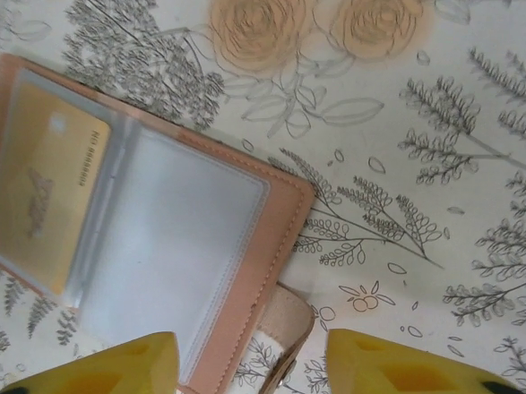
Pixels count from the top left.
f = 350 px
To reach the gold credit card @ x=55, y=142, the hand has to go left.
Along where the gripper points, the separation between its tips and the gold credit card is 8.3 cm.
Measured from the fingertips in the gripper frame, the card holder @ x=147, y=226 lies 4.5 cm to the left, 0.2 cm up and 6.8 cm forward.
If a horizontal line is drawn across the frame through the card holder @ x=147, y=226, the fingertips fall below it.
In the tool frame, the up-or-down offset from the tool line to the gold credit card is 3.6 cm up.
